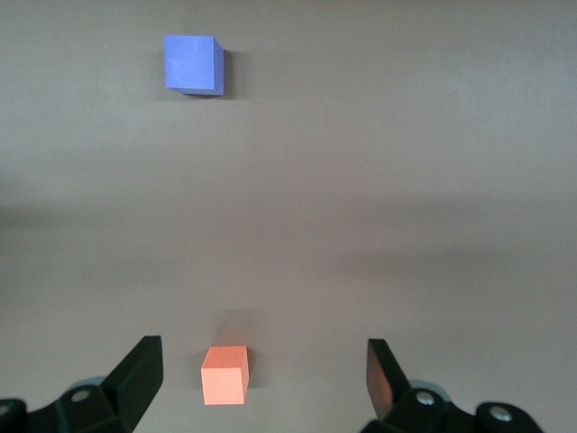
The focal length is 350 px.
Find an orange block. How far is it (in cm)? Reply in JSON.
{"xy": [224, 373], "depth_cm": 51.5}
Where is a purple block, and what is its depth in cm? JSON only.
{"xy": [191, 63], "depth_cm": 41.4}
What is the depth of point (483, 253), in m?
0.528
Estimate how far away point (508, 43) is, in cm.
46.1
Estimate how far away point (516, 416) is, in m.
0.093
